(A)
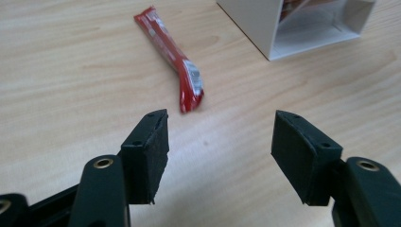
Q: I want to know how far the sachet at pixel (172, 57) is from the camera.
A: 7.4 inches
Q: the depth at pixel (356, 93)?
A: 7.7 inches
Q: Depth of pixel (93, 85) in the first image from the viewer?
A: 7.0 inches
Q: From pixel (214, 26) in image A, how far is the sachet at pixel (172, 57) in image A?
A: 3.4 inches
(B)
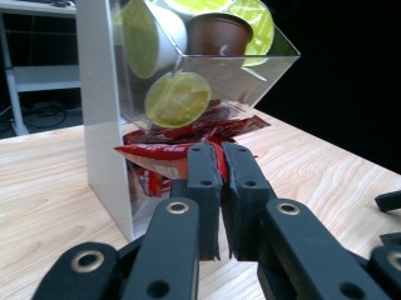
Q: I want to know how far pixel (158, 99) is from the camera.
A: 8.1 inches
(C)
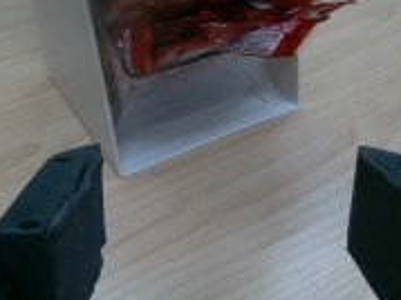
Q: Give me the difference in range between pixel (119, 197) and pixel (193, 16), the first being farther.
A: 1.5 inches
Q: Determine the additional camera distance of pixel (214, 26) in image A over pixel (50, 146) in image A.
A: 3.9 inches
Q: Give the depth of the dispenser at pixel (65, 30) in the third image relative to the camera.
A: 11.0 inches
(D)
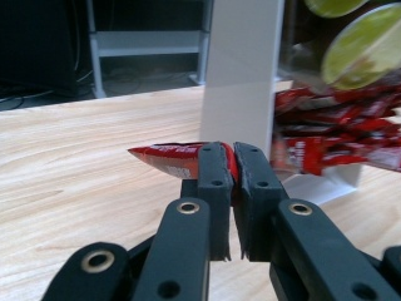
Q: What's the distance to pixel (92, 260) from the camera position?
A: 2.2 inches
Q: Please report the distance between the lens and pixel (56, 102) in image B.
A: 82.2 inches
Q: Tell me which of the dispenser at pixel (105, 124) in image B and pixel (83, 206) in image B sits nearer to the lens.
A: The dispenser at pixel (105, 124) in image B
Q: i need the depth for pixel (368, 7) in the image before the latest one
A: 18.3 inches
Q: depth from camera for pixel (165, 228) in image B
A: 2.5 inches
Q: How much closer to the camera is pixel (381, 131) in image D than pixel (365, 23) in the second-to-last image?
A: 9.2 inches
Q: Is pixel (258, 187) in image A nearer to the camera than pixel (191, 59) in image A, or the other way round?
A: Pixel (258, 187) in image A
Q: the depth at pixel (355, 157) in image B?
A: 21.6 inches
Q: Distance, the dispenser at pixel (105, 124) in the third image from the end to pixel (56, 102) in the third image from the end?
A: 83.9 inches
